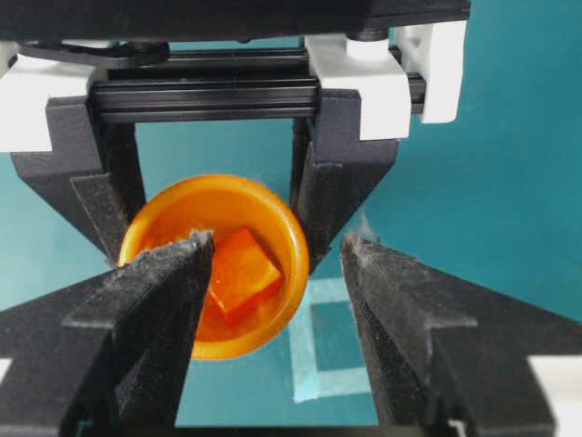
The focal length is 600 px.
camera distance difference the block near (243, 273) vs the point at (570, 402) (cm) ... 9.6
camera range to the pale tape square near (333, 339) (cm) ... 28.3
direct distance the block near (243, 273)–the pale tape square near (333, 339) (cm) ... 12.3
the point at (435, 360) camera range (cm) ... 9.0
